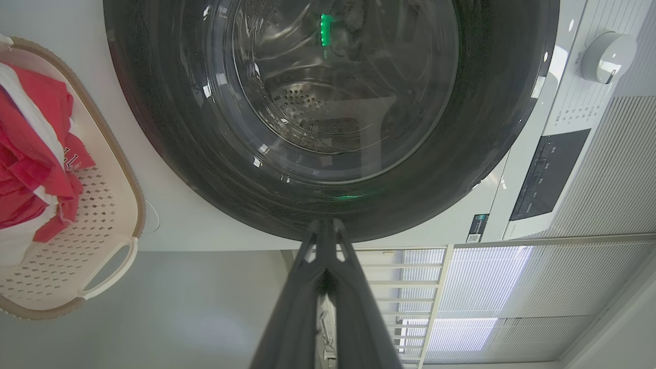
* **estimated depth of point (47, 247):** 0.39 m
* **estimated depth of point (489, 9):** 0.27 m
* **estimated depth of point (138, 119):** 0.34 m
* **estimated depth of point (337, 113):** 0.39 m
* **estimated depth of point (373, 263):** 1.82 m
